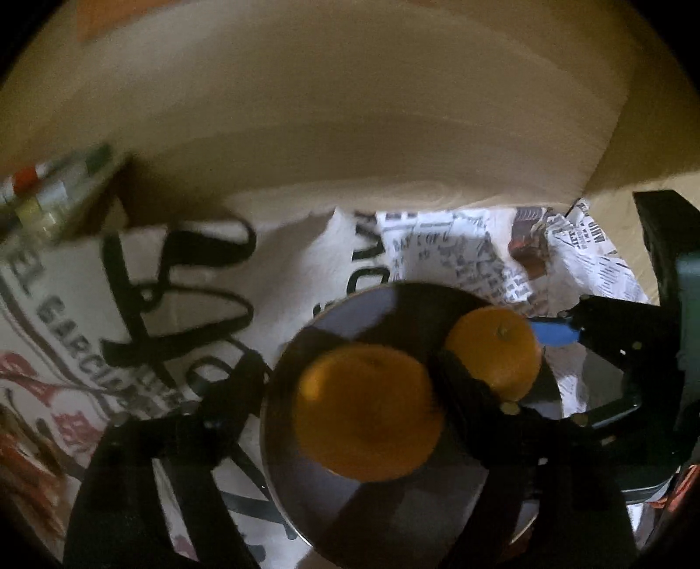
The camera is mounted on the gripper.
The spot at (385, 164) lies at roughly 7.0 in from the camera.
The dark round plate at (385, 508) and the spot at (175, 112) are 9.6 in apart.
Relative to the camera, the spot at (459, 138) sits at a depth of 6.8 in.
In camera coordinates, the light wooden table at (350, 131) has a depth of 6.0 in.
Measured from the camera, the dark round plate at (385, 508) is 4.1 in away.
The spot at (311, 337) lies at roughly 6.1 in from the camera.
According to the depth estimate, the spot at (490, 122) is 6.5 in from the camera.
